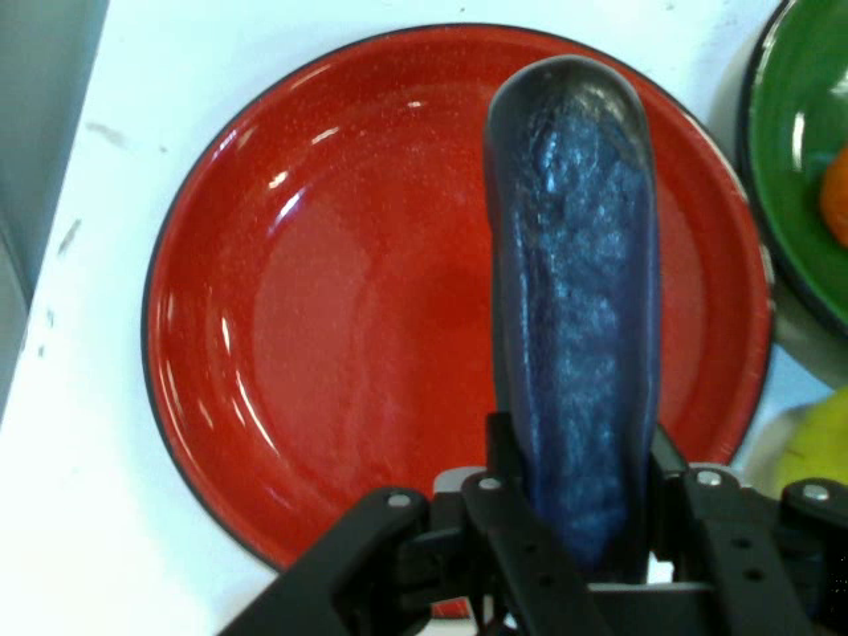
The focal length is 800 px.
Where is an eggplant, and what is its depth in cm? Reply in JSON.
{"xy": [577, 306], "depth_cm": 15.3}
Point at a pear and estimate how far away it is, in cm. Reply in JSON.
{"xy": [816, 445], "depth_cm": 27.2}
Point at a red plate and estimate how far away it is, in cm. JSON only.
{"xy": [331, 306], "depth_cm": 34.6}
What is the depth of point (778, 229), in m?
0.30
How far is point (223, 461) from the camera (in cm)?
31.5
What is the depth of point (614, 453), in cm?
15.6
